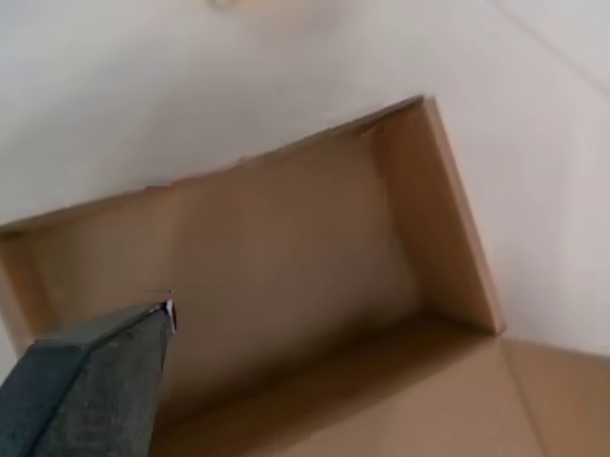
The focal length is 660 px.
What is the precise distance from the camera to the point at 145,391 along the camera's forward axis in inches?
3.74

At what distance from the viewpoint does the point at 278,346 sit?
0.26 metres

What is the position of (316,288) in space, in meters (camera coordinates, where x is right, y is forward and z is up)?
(0.005, 0.270, -0.025)

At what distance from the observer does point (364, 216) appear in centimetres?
27.7

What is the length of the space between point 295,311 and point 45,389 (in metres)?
0.20

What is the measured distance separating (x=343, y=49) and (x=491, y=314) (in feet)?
0.68

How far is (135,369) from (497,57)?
352 mm

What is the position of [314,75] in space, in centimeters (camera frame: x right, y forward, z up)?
(0.6, 37.4, 8.6)

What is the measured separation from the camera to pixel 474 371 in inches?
8.80

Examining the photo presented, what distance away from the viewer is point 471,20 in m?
0.41

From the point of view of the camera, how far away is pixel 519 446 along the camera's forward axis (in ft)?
0.74

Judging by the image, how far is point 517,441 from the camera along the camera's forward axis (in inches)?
8.93

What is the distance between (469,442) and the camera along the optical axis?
22.0 cm

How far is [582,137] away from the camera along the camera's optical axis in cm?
34.7

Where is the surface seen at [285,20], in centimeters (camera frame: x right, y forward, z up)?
(-1.1, 40.4, 12.5)

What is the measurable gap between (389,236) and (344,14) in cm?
18.9
